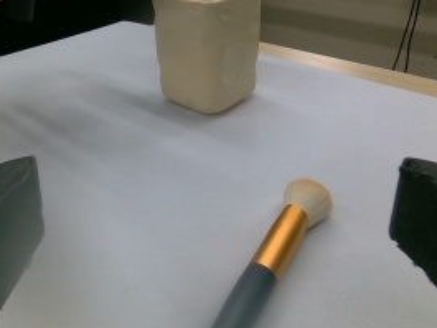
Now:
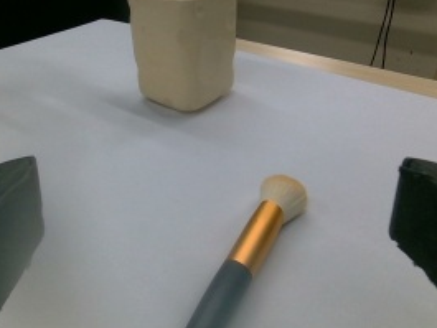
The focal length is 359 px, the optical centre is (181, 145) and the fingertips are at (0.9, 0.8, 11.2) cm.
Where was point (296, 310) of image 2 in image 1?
[321, 315]
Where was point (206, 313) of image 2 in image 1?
[231, 316]
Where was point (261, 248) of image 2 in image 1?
[286, 251]
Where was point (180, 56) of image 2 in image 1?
[204, 59]
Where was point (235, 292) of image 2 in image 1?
[260, 295]
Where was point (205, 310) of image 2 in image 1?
[229, 312]
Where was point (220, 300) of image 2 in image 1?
[244, 303]
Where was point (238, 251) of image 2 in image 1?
[262, 254]
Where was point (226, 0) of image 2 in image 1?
[251, 4]
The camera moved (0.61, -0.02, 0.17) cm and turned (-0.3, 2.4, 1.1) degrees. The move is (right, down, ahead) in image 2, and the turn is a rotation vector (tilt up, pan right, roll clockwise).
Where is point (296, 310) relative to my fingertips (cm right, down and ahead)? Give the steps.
In image 1: (321, 315)
Lens distortion: small, but there's too little parallax to triangulate reliably
Depth ~ 17.6 cm
Right of the camera = (x - centre x) * depth / focal length = (296 - 181) * 17.6 / 359 = 5.6 cm
Down from the camera = (y - centre y) * depth / focal length = (310 - 145) * 17.6 / 359 = 8.1 cm
From the fingertips = (right, down, depth) - fingertips = (5.6, 8.1, 17.6) - (0.9, 0.8, 11.2) = (4.7, 7.3, 6.4) cm
Is that point where the fingertips would close? no
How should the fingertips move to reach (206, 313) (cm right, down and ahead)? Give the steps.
In image 1: (231, 316)
Lens distortion: small
Corrected for the turn = (231, 316) rotated by (0.3, -2.4, -1.1) degrees = (219, 312)
Parallax in x = 219 - 206 = 13 px
Pixels from centre = 219 - 181 = 38 px
Depth = (focal length * move right - pixels from centre * move ahead) / parallax = (359 * 0.61 - 38 * 0.17) / 13 = (218.99 - 6.46) / 13 = 212.53 / 13 = 16.3 cm
Right of the camera = (x - centre x) * depth / focal length = (206 - 181) * 16.3 / 359 = 1.1 cm
Down from the camera = (y - centre y) * depth / focal length = (313 - 145) * 16.3 / 359 = 7.6 cm
From the fingertips = (right, down, depth) - fingertips = (1.1, 7.6, 16.3) - (0.9, 0.8, 11.2) = (0.2, 6.8, 5.1) cm
Is that point where the fingertips would close? no
